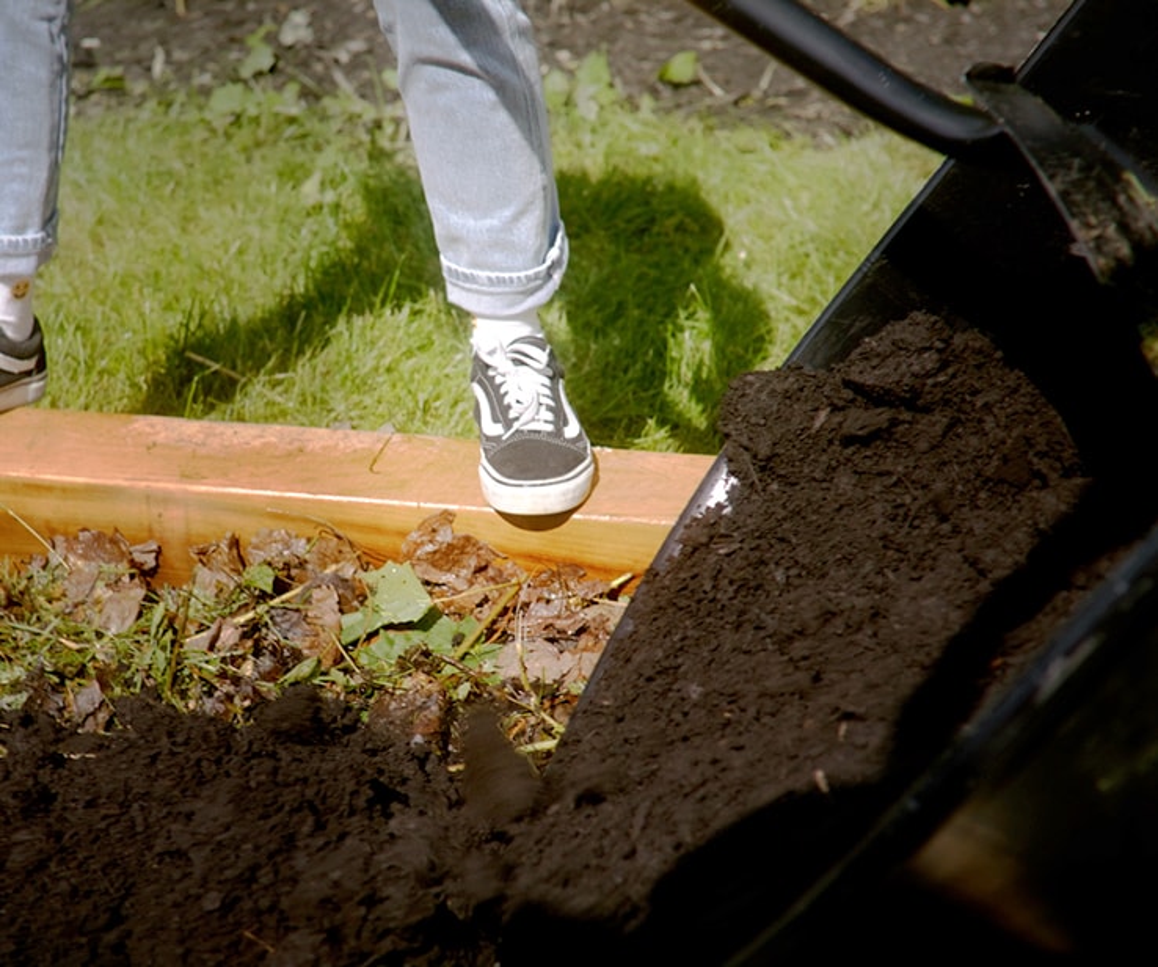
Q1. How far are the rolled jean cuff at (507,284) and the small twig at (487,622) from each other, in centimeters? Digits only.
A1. 30.0

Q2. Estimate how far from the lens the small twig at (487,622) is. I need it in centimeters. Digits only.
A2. 143.8

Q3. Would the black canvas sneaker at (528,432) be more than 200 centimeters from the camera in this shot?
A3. No

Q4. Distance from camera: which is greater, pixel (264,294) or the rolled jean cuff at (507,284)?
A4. pixel (264,294)

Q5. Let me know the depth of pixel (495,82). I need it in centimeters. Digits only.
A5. 139.8

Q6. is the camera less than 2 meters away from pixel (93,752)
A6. Yes

